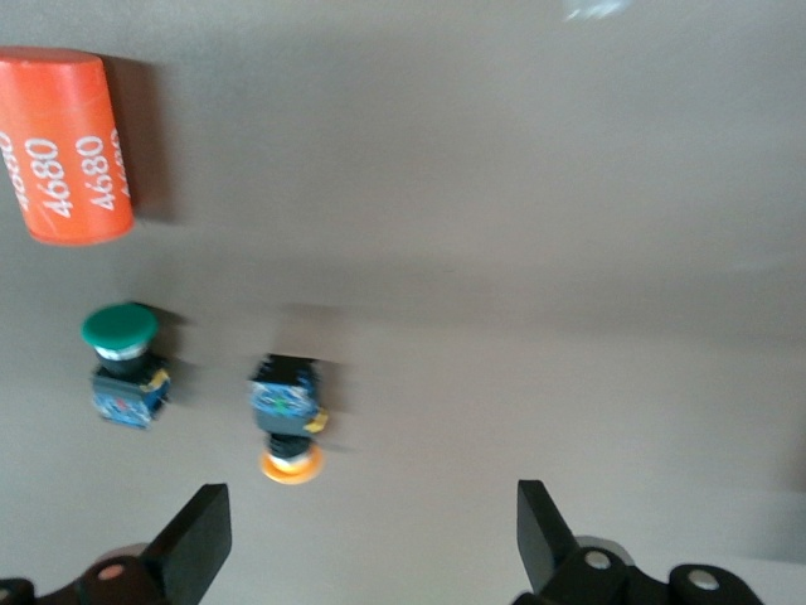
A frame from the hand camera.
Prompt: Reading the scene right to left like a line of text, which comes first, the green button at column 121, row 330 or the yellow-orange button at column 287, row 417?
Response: the yellow-orange button

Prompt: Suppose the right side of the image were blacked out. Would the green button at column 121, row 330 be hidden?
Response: no

